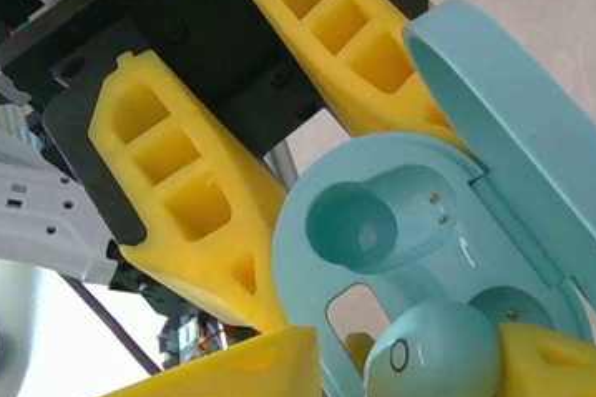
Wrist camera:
Query: How far do I need to slide sideways to line up with the lid seen at x=581, y=201 in inches?
Result: 0.7 in right to line up with the lid seen at x=581, y=201.
Query: The tiny pale-blue earbud seen at x=430, y=376, left or right of the fingertips, and how much in inches?
Result: 0.1 in right to line up with the tiny pale-blue earbud seen at x=430, y=376.
Query: How far ahead of the fingertips is the pale-blue charging case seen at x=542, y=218, measured along the gripper's pointing direction in inches?
Result: About 0.4 in along the axis.
Query: does the gripper's pointing line pass within 0.42 in of the pale-blue charging case
Write 1 for yes and 0 for no.
Result: 0
Query: Tool frame: the lid seen at x=581, y=201's up/down offset from the tool axis in inches?
Result: 1.3 in up.
